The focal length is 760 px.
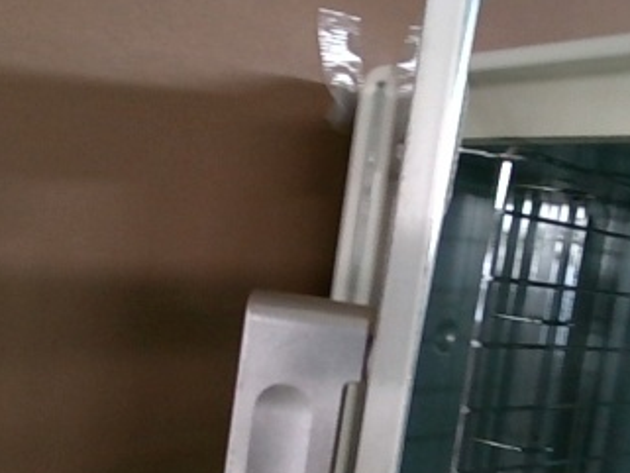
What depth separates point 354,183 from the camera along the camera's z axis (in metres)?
0.308

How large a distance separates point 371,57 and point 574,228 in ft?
0.394

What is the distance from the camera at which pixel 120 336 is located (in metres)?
0.287

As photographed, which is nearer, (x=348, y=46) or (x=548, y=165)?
(x=548, y=165)

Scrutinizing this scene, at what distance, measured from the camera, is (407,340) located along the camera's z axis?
0.449ft

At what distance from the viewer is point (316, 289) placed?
0.339m

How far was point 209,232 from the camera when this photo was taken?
306mm

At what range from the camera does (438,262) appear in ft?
1.006

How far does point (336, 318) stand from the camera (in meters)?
0.160

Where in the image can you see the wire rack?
(570, 428)

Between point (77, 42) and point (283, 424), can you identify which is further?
point (77, 42)

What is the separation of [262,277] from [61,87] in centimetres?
10.8

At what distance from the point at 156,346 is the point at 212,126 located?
0.089 m

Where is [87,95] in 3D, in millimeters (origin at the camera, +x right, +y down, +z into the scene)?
(-80, -49, 275)

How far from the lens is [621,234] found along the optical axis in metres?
0.369

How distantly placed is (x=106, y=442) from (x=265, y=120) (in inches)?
5.65

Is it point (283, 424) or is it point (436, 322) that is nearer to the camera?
point (283, 424)

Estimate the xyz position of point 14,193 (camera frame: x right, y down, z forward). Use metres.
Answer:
(-0.101, -0.014, 0.262)
